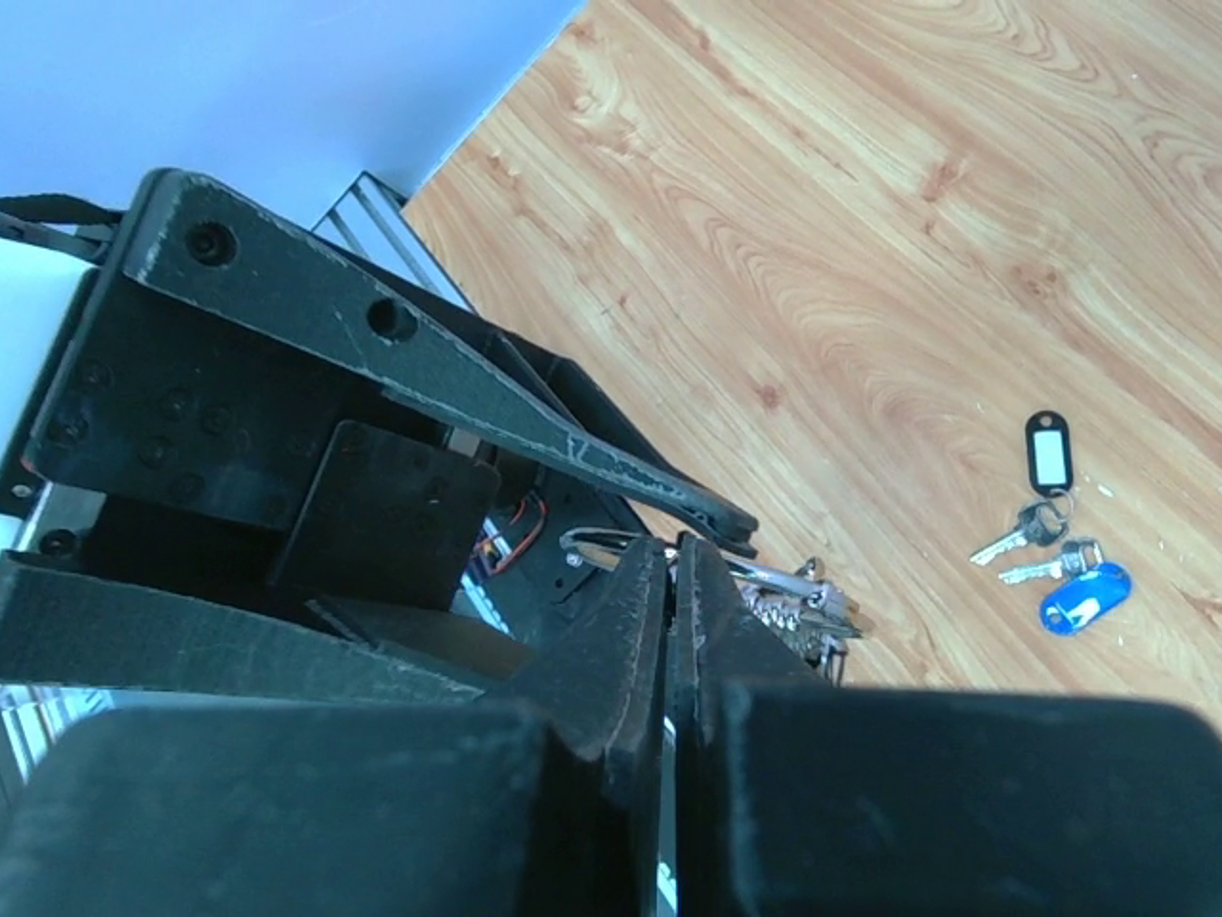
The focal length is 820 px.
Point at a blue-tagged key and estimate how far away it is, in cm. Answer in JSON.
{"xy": [1079, 602], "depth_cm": 42.9}
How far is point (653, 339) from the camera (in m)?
0.56
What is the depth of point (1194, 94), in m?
0.46
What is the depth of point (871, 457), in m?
0.49
